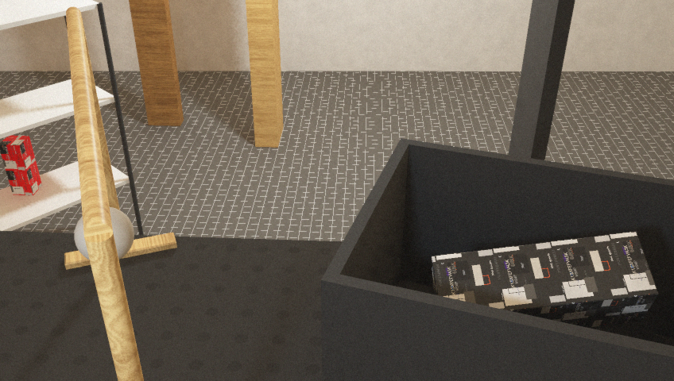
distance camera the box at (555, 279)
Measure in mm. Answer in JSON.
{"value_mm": 673}
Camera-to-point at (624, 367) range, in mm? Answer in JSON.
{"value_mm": 556}
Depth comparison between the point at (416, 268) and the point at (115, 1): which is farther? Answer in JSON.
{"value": "point at (115, 1)"}
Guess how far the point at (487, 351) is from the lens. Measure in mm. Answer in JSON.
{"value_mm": 595}
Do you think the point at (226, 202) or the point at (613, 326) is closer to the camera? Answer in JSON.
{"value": "point at (613, 326)"}
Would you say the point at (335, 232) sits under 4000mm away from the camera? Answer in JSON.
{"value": true}
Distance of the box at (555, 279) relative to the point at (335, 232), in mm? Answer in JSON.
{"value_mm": 2009}
